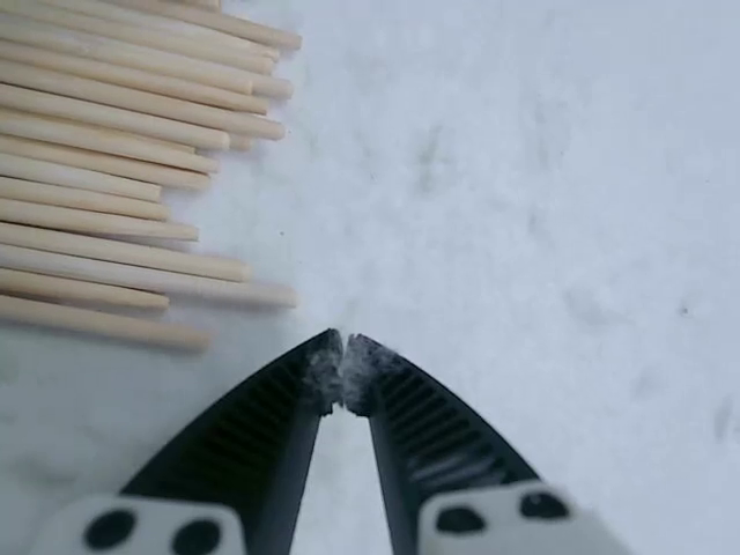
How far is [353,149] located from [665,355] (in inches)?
5.20

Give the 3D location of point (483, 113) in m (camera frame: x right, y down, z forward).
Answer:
(0.037, -0.059, 0.187)

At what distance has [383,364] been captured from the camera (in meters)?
0.120

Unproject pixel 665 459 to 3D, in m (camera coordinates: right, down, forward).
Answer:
(0.097, 0.062, 0.179)

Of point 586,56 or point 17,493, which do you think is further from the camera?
point 586,56

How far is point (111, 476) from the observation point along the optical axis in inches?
5.30

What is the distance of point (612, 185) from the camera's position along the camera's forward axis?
0.642ft

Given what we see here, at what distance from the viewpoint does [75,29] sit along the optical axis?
15.1 cm

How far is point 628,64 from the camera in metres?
0.210

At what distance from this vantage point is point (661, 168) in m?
0.204

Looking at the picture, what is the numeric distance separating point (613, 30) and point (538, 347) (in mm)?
135

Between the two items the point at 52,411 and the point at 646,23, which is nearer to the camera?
the point at 52,411

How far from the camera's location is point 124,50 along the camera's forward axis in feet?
0.499

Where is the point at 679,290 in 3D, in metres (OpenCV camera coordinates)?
(0.110, 0.005, 0.194)

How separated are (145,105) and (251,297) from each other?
0.063 meters

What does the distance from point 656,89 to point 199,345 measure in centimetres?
19.8

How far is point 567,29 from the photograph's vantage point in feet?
0.672

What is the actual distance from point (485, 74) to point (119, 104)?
0.122m

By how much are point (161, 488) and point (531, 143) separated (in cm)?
16.1

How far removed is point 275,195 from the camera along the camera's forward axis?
0.528 ft
